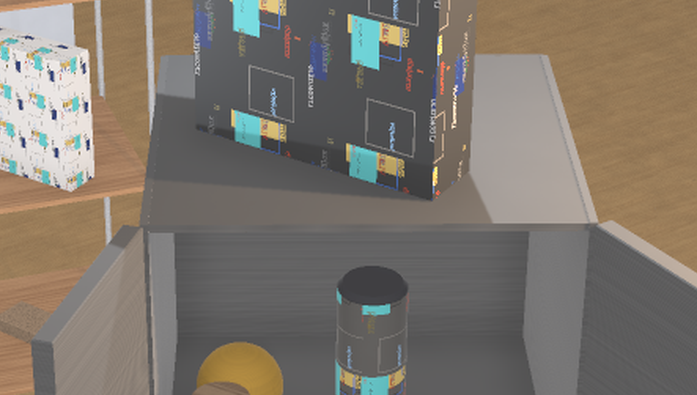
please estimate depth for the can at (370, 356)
~1.43 m

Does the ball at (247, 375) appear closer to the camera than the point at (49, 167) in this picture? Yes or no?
yes

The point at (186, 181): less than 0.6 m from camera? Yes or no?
no

